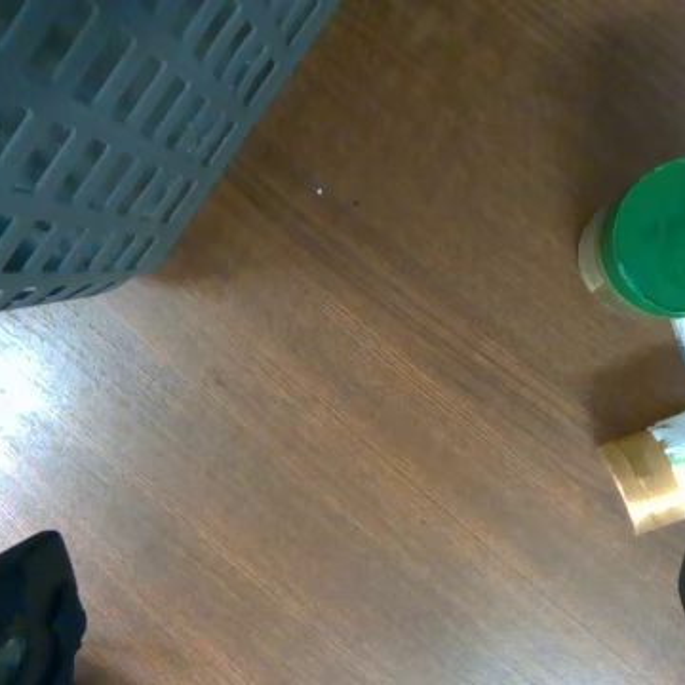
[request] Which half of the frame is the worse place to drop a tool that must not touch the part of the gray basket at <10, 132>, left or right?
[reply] Left.
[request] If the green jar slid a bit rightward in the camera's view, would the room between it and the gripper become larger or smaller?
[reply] Larger.
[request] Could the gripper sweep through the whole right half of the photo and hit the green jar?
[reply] Yes.
